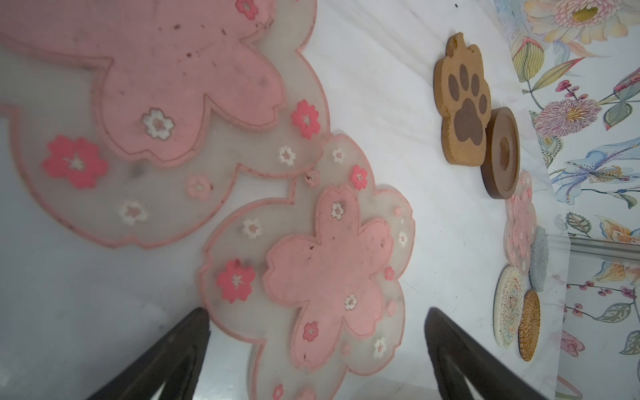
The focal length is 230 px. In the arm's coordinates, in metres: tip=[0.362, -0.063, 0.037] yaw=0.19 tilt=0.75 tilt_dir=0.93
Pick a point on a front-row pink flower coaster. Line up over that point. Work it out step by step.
Front-row pink flower coaster: at (301, 290)
Where the gripper would land: (283, 298)
Gap right in the image ≈ 0.010 m
Gap up in the image ≈ 0.001 m
Image right, in the arm's axes = (cos(yaw), sin(yaw)) = (cos(0.19), sin(0.19)) = (0.982, 0.189)
Image up, in the arm's axes = (-sin(yaw), cos(yaw)) = (-0.189, 0.982)
Move = gap right × image right + gap up × image up = 0.010 × (0.982, 0.189) + 0.001 × (-0.189, 0.982) = (0.010, 0.003) m
Goal = tip + move = (0.362, -0.063) + (0.010, 0.003) = (0.372, -0.060) m
Distance to move = √(0.010² + 0.003²) = 0.010 m
Lined up already (within 0.02 m)? 0.010 < 0.02, so yes
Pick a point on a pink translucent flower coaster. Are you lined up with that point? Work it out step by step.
Pink translucent flower coaster: at (185, 86)
Where the gripper would land: (283, 298)
Gap right in the image ≈ -0.045 m
Gap up in the image ≈ 0.092 m
Image right, in the arm's axes = (cos(yaw), sin(yaw)) = (cos(0.19), sin(0.19)) = (0.982, 0.189)
Image up, in the arm's axes = (-sin(yaw), cos(yaw)) = (-0.189, 0.982)
Move = gap right × image right + gap up × image up = -0.045 × (0.982, 0.189) + 0.092 × (-0.189, 0.982) = (-0.062, 0.082) m
Goal = tip + move = (0.362, -0.063) + (-0.062, 0.082) = (0.300, 0.019) m
Distance to move = √((-0.062)² + 0.082²) = 0.103 m
Lined up (within 0.02 m)? 0.103 ≥ 0.02, so no
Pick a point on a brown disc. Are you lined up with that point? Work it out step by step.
Brown disc: at (501, 167)
Where the gripper would land: (283, 298)
Gap right in the image ≈ 0.301 m
Gap up in the image ≈ 0.084 m
Image right, in the arm's axes = (cos(yaw), sin(yaw)) = (cos(0.19), sin(0.19)) = (0.982, 0.189)
Image up, in the arm's axes = (-sin(yaw), cos(yaw)) = (-0.189, 0.982)
Move = gap right × image right + gap up × image up = 0.301 × (0.982, 0.189) + 0.084 × (-0.189, 0.982) = (0.280, 0.139) m
Goal = tip + move = (0.362, -0.063) + (0.280, 0.139) = (0.642, 0.076) m
Distance to move = √(0.280² + 0.139²) = 0.313 m
Lined up (within 0.02 m)? 0.313 ≥ 0.02, so no
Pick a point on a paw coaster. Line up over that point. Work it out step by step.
Paw coaster: at (461, 88)
Where the gripper would land: (283, 298)
Gap right in the image ≈ 0.190 m
Gap up in the image ≈ 0.150 m
Image right, in the arm's axes = (cos(yaw), sin(yaw)) = (cos(0.19), sin(0.19)) = (0.982, 0.189)
Image up, in the arm's axes = (-sin(yaw), cos(yaw)) = (-0.189, 0.982)
Move = gap right × image right + gap up × image up = 0.190 × (0.982, 0.189) + 0.150 × (-0.189, 0.982) = (0.158, 0.183) m
Goal = tip + move = (0.362, -0.063) + (0.158, 0.183) = (0.520, 0.120) m
Distance to move = √(0.158² + 0.183²) = 0.242 m
Lined up already (within 0.02 m)? 0.242 ≥ 0.02, so no
